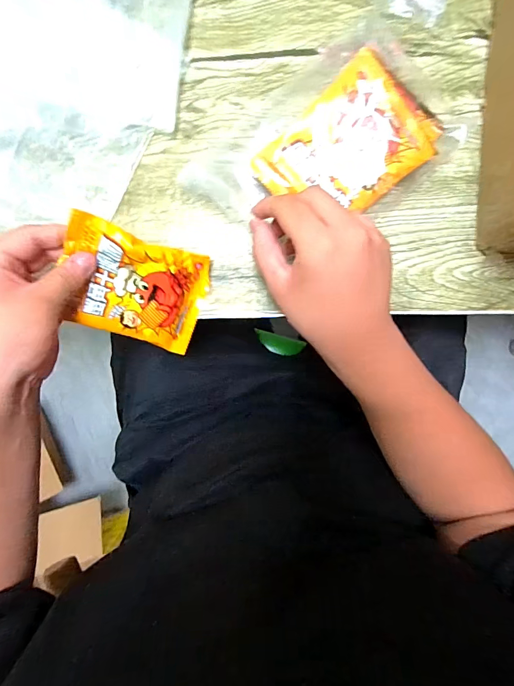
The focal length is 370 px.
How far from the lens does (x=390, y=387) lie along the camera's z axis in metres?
0.277

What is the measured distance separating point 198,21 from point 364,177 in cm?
20.3

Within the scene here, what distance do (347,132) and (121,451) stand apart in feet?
1.392

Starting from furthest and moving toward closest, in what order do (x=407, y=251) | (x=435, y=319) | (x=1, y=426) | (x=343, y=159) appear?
1. (x=435, y=319)
2. (x=407, y=251)
3. (x=343, y=159)
4. (x=1, y=426)

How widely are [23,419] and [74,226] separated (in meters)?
0.149

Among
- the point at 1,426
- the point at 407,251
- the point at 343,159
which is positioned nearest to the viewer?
the point at 1,426

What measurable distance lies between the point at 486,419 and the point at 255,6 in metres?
1.187

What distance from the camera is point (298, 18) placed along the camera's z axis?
1.058 ft

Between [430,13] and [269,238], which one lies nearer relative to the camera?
[269,238]

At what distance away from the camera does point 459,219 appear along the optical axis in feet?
1.073

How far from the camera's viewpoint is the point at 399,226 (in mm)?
329

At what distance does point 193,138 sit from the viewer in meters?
0.331

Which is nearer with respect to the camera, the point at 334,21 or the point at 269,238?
the point at 269,238

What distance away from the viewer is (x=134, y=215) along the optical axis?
0.338m

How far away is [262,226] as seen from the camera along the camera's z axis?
27.9cm

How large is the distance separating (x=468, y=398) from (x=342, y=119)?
1.044 meters

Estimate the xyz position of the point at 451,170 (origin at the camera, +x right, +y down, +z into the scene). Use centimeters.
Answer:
(17.0, -15.0, 32.4)

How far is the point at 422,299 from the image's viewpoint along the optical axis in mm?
332

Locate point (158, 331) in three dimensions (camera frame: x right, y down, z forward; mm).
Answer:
(-88, -10, 332)

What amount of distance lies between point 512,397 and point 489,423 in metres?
0.100

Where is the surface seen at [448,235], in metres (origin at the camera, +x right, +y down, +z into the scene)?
(0.170, -0.096, 0.330)

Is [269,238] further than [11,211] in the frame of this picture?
No

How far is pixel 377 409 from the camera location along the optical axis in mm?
301
